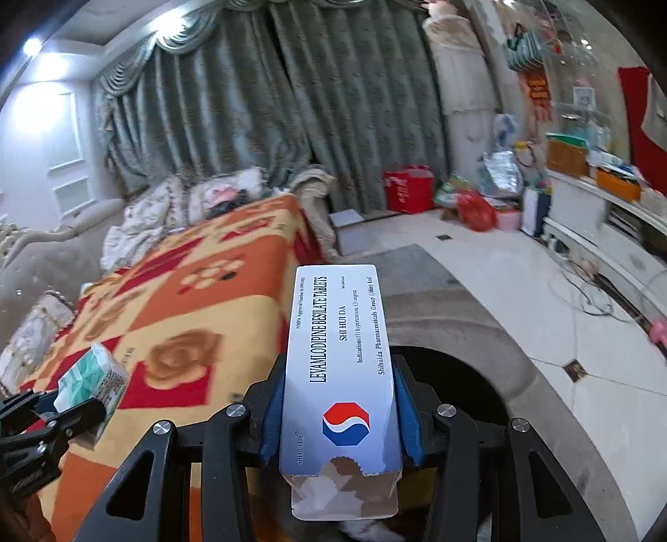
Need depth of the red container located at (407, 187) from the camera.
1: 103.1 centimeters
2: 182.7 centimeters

2

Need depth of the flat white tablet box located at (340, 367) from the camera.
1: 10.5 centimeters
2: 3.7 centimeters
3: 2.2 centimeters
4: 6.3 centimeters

1

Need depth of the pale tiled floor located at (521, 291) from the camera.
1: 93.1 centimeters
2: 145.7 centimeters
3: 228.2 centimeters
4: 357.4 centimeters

1

